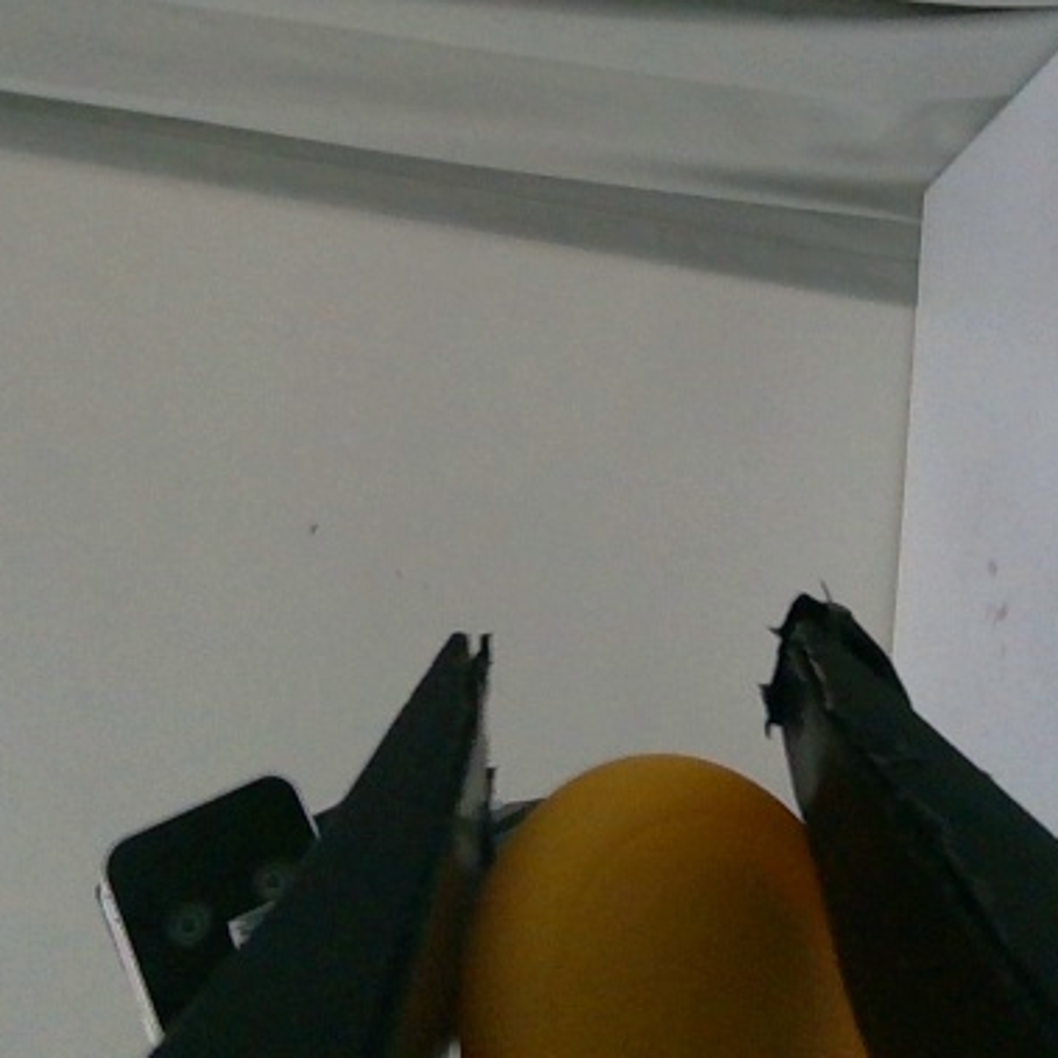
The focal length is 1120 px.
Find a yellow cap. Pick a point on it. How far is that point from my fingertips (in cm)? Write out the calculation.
Where the fingertips would meet: at (583, 651), depth ≈ 10.0 cm
Yellow cap: at (660, 917), depth ≈ 8.3 cm
Forward = object depth - fingertip depth = 8.3 - 10.0 = -1.7 cm
Right of the fingertips ≈ 0.4 cm
Down from the fingertips ≈ 1.6 cm
Straight-line distance = sqrt(forward^2 + right^2 + down^2) = sqrt((-1.7)^2 + 0.4^2 + 1.6^2) = 2.4 cm
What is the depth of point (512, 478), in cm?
82.1
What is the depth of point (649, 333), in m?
0.84
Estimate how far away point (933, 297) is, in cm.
80.3
